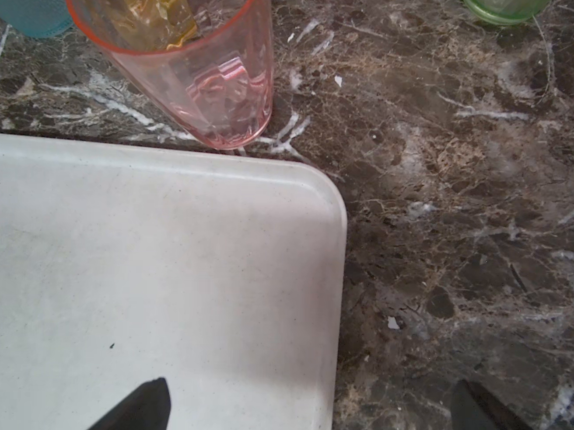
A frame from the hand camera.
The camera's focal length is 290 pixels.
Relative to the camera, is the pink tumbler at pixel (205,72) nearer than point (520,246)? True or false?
True
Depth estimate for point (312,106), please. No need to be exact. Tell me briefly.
209 mm or so.
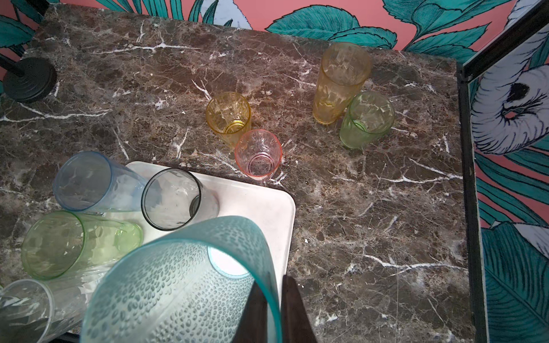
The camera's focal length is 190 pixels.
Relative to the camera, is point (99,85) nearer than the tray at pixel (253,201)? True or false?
False
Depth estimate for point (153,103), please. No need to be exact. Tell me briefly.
464 mm or so.
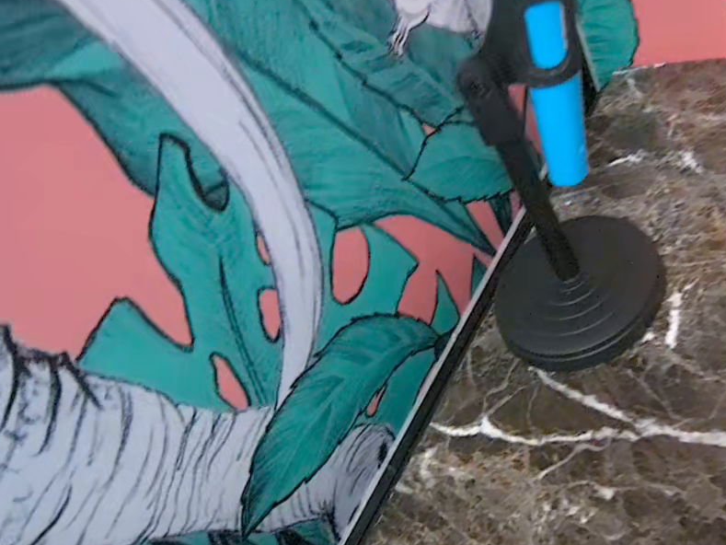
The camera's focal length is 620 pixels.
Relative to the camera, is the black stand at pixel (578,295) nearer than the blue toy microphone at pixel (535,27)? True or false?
False
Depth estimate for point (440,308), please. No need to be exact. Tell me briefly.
478 mm or so.
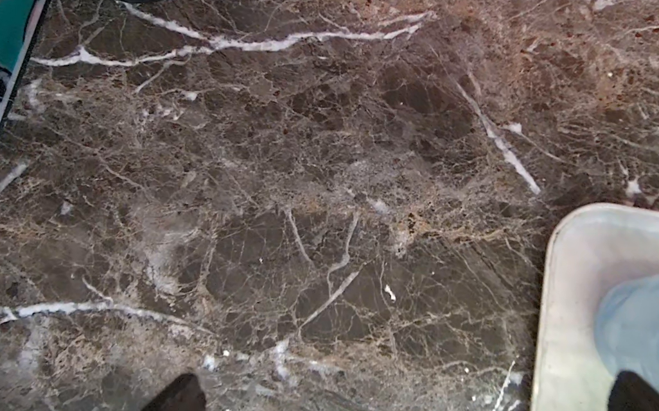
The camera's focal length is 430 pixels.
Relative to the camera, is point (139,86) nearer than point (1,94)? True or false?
True
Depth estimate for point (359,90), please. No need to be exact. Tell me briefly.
286 mm or so.
